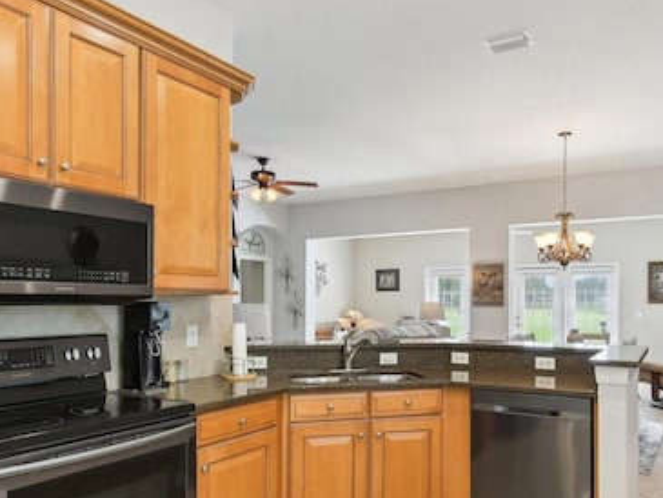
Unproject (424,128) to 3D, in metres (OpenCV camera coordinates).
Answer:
(0.84, -1.08, 5.26)

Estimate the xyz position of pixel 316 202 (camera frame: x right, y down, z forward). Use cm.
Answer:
(-19, -68, 890)

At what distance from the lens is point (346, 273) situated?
1210 cm

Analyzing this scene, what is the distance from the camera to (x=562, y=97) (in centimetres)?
434

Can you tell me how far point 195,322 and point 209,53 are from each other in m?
1.35

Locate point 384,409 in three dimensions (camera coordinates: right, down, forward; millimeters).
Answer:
(271, 822, 2895)

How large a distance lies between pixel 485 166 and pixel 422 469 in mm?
4403

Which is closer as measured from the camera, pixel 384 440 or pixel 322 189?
pixel 384 440

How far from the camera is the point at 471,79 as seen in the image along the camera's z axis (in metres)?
4.08

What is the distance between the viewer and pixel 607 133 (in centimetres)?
520

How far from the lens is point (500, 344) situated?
3.29 metres

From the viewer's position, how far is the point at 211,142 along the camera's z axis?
2.88m

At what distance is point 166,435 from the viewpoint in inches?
85.0

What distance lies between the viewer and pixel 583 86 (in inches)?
162

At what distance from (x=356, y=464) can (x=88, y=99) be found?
2.01 m

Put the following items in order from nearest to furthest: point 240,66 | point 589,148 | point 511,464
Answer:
point 511,464, point 240,66, point 589,148

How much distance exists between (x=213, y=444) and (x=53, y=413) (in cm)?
63

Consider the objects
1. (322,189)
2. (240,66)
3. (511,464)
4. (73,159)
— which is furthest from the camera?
(322,189)

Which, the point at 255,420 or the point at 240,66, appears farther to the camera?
the point at 240,66

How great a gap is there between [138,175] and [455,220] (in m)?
5.66

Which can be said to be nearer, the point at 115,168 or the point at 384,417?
the point at 115,168

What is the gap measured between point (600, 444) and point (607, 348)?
694 mm

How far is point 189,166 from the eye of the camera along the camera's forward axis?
9.09 ft
